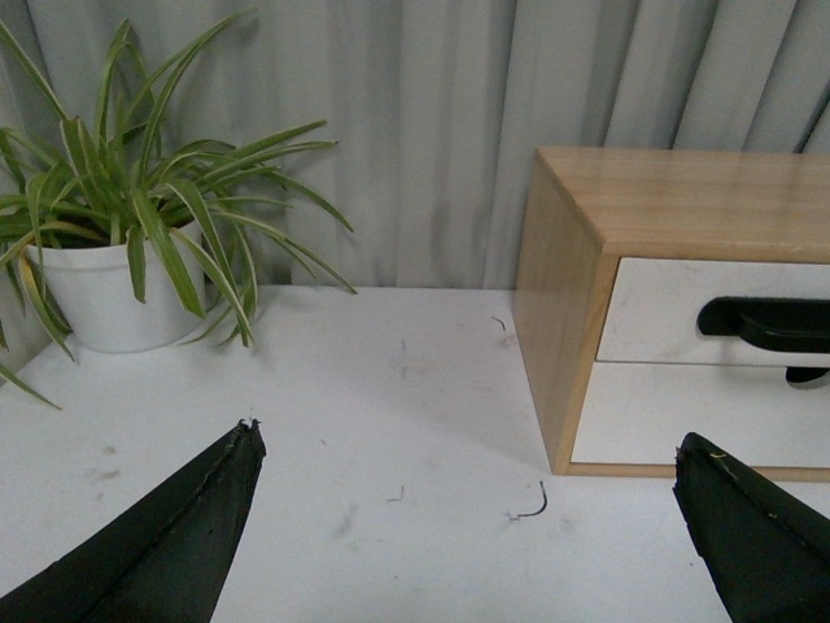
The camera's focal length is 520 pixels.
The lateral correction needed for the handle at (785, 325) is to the right.
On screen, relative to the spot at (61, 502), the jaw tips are higher.
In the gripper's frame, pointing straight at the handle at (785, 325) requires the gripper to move down.
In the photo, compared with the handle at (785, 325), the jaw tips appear lower.
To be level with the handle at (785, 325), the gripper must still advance 7.8 inches.
